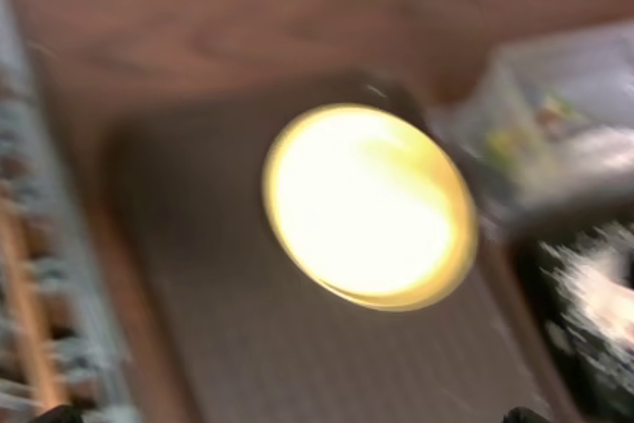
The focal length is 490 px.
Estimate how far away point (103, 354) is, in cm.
34.3
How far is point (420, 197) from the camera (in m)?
0.454
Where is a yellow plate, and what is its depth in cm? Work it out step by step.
Position in the image: (364, 190)
Edge pixels: (288, 125), (451, 288)
Span in the image = sqrt((451 - 288)**2 + (288 - 125)**2) = 231 px
Physical span ~ 20.5 cm
Distance = focal length * physical span / span in the image = 490 * 20.5 / 231 = 43.5 cm
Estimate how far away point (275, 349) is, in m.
0.380
